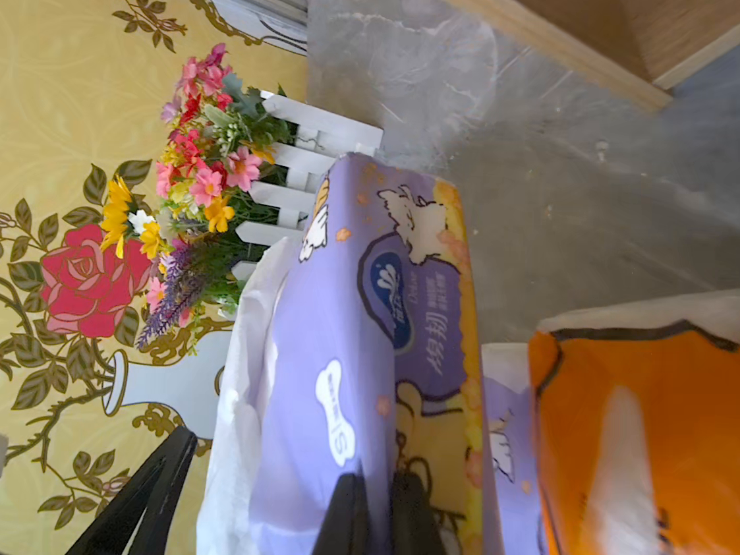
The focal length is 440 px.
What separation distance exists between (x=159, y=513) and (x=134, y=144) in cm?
49.3

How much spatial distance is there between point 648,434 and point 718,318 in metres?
0.039

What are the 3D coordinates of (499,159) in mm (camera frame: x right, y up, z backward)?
(87, 75, -295)

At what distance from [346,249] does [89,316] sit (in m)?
0.503

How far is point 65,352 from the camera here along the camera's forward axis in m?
0.490

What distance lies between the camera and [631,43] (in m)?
0.200

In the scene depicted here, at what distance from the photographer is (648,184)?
214mm

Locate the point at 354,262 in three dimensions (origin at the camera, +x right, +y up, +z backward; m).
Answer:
(-0.004, 0.004, -0.113)

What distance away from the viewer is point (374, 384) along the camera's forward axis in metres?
0.098

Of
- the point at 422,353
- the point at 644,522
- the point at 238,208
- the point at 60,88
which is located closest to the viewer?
the point at 422,353

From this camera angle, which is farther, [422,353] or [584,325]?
[584,325]

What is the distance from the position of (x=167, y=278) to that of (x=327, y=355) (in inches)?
12.17

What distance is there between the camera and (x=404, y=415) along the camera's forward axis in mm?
103

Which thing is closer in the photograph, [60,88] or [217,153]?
[217,153]

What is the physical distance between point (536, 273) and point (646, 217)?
66 millimetres

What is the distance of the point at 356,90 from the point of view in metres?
0.484

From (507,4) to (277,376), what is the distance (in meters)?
0.137

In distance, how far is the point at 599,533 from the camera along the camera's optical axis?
5.58 inches

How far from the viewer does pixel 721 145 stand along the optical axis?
190 millimetres

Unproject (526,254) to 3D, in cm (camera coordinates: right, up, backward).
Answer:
(9.6, 1.4, -27.1)

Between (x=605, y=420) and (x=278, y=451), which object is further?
(x=605, y=420)

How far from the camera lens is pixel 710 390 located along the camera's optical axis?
0.415 ft

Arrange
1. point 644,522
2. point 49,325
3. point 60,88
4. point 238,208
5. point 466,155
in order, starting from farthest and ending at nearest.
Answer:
point 60,88, point 49,325, point 238,208, point 466,155, point 644,522
